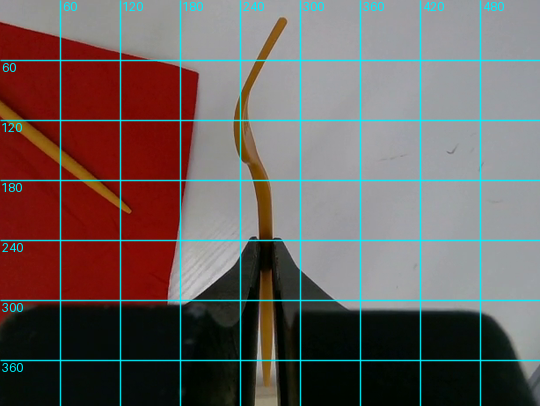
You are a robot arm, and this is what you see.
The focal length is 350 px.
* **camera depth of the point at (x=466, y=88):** 33.5 centimetres
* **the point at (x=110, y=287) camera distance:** 25.5 centimetres
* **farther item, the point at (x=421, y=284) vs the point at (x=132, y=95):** the point at (x=421, y=284)
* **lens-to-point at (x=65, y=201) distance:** 24.0 centimetres
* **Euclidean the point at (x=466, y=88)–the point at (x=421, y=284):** 19.9 centimetres
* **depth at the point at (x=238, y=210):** 27.9 centimetres
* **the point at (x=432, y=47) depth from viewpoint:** 31.8 centimetres
